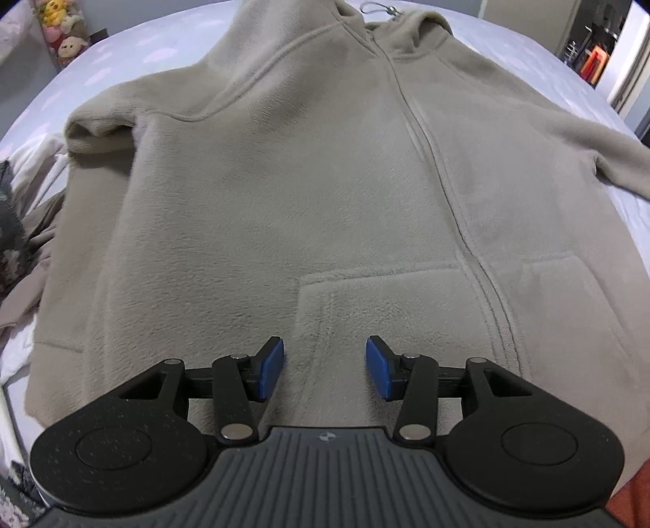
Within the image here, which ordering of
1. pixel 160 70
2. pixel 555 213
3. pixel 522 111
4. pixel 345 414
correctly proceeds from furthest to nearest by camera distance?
pixel 160 70 > pixel 522 111 > pixel 555 213 > pixel 345 414

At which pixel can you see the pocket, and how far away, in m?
(389,308), 0.175 m

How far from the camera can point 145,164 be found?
0.535 feet

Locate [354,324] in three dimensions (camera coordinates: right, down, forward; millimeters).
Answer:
(16, 27, 168)

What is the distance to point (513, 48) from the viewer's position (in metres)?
0.521

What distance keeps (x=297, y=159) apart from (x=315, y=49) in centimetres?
14.1

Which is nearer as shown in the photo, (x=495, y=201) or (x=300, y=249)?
(x=300, y=249)

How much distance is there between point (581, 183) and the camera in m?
0.238

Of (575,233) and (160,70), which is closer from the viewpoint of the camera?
(575,233)

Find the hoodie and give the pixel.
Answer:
[325, 195]

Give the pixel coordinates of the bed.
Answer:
[569, 97]

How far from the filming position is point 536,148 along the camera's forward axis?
0.859 feet

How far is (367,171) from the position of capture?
0.745 ft

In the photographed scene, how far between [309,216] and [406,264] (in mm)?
71

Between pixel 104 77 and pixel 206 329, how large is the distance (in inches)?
22.88

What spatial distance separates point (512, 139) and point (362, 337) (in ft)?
0.915

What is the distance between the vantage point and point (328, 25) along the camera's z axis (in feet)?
0.843

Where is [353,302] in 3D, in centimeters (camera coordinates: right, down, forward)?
(1.6, 1.5, 17.5)

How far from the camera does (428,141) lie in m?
0.250

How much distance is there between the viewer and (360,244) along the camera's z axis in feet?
0.643
